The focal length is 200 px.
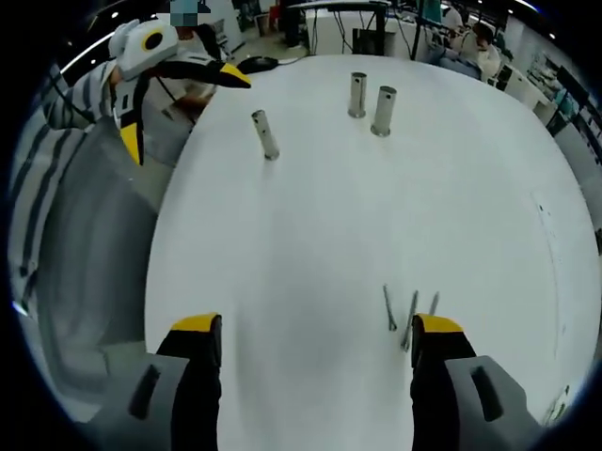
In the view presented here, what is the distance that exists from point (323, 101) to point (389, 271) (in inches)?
10.39

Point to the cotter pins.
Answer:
(411, 314)

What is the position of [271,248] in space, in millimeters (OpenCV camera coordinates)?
(-36, 17, 178)

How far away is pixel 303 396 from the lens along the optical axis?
123mm

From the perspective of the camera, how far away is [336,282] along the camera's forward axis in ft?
0.53

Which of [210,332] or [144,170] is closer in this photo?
[210,332]

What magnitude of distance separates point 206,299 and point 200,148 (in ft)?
0.72

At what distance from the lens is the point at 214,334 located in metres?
0.08

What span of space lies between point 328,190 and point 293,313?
0.397ft

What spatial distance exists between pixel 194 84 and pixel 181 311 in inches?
31.89

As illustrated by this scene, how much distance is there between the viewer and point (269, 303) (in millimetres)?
158

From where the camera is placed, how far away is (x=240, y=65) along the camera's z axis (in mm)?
345

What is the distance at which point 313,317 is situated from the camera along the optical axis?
0.15 m

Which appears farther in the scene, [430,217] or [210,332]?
[430,217]

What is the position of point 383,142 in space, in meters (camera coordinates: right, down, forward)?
(0.089, -0.108, 0.218)

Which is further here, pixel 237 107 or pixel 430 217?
pixel 237 107

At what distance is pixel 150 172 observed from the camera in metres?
0.22

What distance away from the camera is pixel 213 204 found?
8.07 inches
